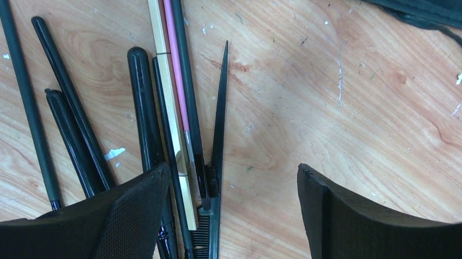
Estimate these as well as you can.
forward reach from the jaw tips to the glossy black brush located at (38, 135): 1.3cm
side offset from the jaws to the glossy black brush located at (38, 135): 11.5cm to the left
